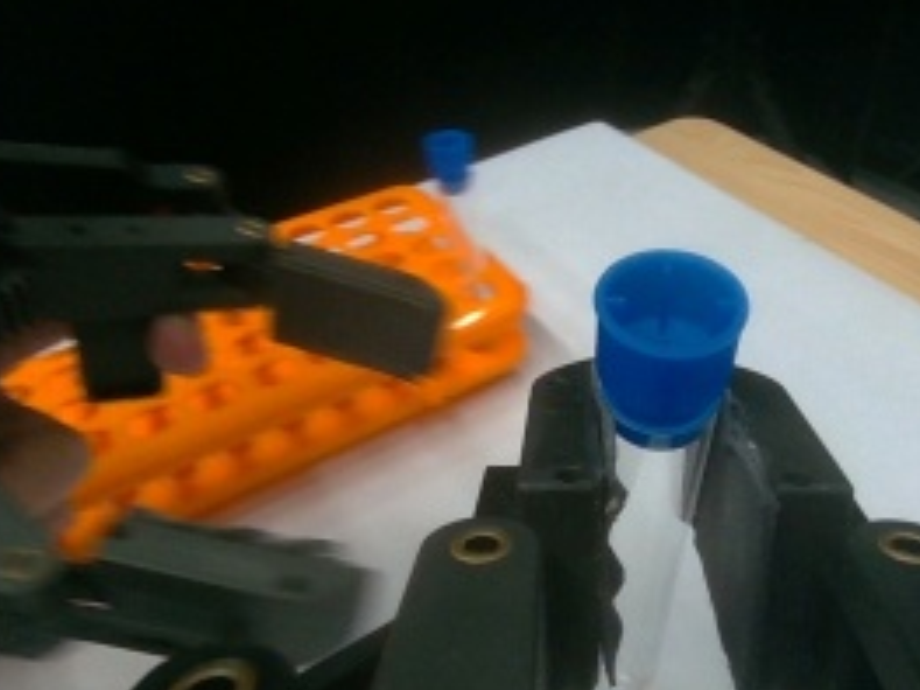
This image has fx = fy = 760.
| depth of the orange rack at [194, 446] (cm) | 27.4 |
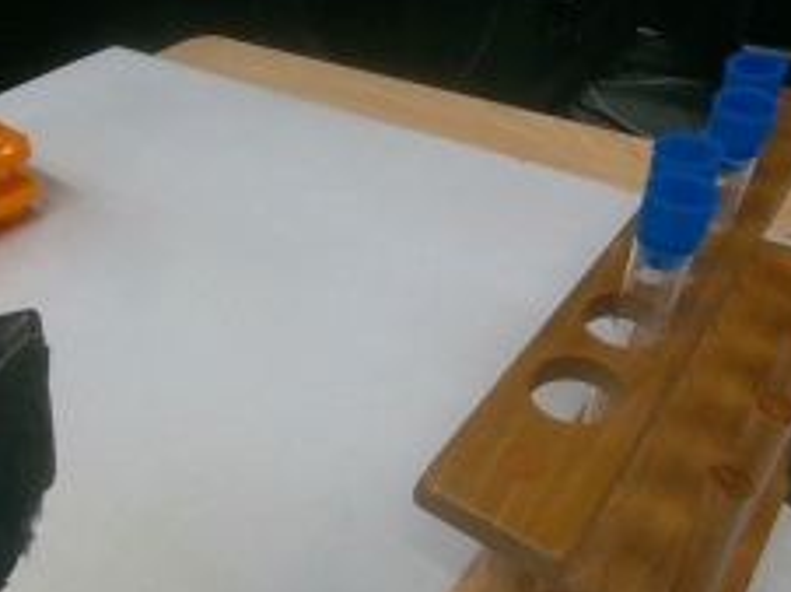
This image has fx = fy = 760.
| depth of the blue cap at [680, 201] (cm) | 18.0 |
